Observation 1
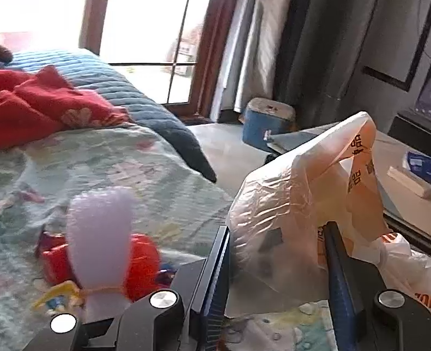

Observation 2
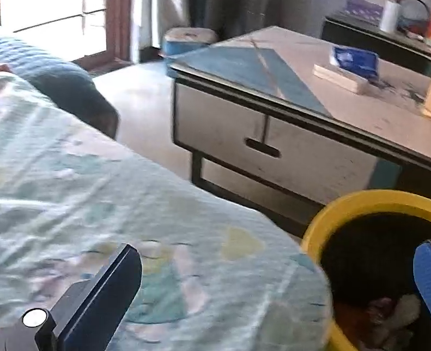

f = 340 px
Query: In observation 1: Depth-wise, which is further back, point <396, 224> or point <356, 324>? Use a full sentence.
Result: As for point <396, 224> and point <356, 324>, the farther away is point <396, 224>.
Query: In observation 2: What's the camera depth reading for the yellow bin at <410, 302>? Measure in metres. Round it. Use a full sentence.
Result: The scene depth at the yellow bin at <410, 302> is 0.4 metres.
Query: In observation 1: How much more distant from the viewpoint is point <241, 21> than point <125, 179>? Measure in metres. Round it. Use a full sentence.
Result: From the viewpoint, point <241, 21> is farther than point <125, 179> by approximately 1.4 metres.
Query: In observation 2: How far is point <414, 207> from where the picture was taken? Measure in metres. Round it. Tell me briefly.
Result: From the lens, point <414, 207> is about 0.4 metres away.
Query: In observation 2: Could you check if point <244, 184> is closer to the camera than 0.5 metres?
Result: nope
